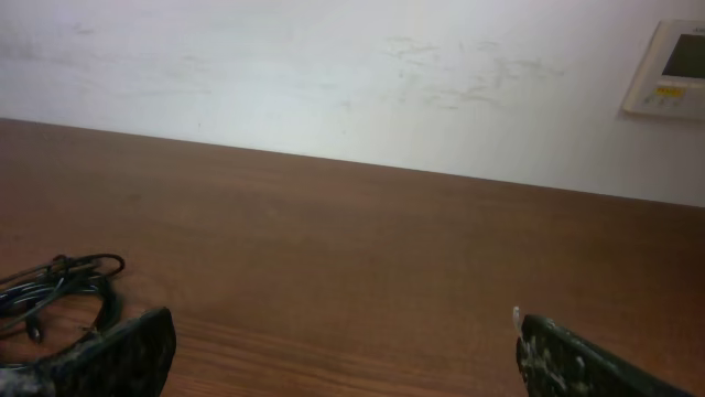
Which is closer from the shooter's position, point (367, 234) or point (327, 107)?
point (367, 234)

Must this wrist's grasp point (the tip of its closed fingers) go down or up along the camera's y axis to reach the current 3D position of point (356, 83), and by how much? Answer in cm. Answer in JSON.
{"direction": "up", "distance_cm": 21.7}

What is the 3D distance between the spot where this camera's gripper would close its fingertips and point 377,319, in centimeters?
24.1

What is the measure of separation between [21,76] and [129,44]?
22.8 cm

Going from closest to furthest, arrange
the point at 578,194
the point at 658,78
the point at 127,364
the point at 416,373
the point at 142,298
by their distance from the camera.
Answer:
1. the point at 127,364
2. the point at 416,373
3. the point at 142,298
4. the point at 658,78
5. the point at 578,194

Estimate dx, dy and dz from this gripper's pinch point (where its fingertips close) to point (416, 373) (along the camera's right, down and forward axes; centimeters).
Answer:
(5.3, 10.2, 18.2)

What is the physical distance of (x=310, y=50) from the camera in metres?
0.555

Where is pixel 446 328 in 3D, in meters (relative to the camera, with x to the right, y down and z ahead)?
(0.087, 0.117, 0.320)

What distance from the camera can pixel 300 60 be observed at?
0.564 m

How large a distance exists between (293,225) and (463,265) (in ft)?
0.674

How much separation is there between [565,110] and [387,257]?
0.388 meters

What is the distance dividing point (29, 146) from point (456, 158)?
27.94 inches

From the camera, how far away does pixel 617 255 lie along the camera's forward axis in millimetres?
447

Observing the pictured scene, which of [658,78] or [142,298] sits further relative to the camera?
[658,78]

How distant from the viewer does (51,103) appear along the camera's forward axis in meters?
0.648

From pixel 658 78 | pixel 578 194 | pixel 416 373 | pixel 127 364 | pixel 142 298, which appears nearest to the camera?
pixel 127 364

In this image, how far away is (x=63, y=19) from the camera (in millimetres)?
576

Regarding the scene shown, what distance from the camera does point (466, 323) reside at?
32.6 cm

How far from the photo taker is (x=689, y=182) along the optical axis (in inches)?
23.00

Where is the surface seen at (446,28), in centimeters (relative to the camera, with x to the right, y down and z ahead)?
(14.2, -24.6, 51.8)

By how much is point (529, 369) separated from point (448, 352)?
229 mm

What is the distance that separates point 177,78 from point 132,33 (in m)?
0.093

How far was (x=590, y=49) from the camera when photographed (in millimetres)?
510

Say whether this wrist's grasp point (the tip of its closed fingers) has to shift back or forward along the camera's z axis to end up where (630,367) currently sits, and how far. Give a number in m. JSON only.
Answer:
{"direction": "back", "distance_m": 0.030}

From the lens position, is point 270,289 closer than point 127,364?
No

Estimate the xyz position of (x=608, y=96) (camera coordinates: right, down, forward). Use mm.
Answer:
(393, -152, 536)

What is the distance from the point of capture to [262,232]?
425 mm
